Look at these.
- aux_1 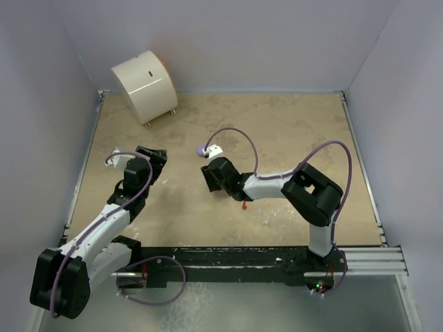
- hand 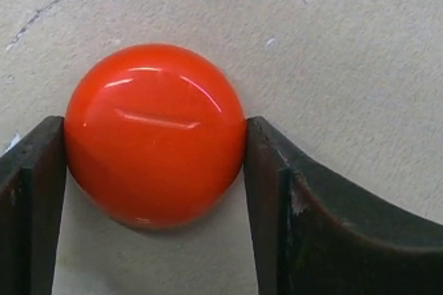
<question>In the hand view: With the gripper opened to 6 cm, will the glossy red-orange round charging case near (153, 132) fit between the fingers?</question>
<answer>yes</answer>
